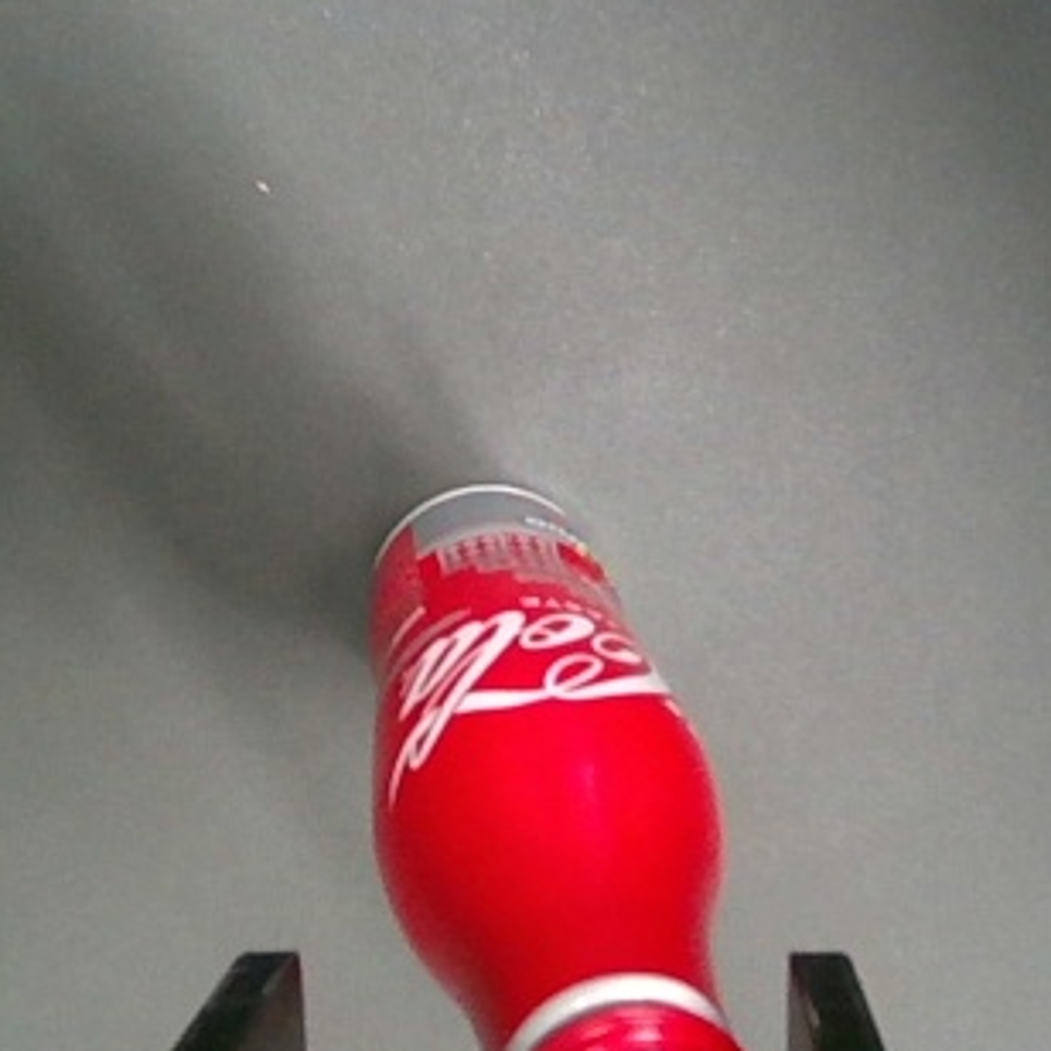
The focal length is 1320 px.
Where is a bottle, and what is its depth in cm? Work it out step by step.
Position in the image: (544, 793)
Edges: (420, 955), (718, 856)
Size in the image = sqrt((718 - 420)^2 + (955 - 856)^2) = 314 px
True size ≈ 4.2 cm
Depth = focal length * true size / size in the image = 1320 * 4.2 / 314 = 17.7 cm
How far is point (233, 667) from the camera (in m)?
0.280
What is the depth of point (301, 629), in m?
0.280
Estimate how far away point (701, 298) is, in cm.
27.7
